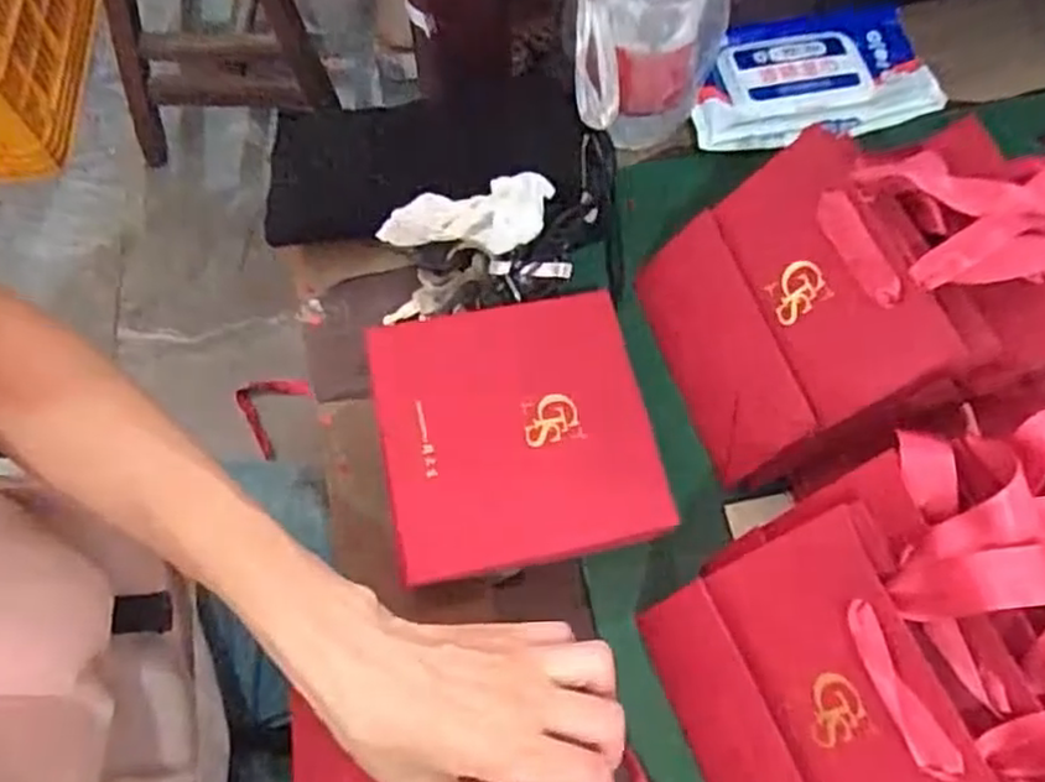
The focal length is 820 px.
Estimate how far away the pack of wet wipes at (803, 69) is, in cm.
54.7
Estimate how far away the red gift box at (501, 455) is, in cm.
44.3
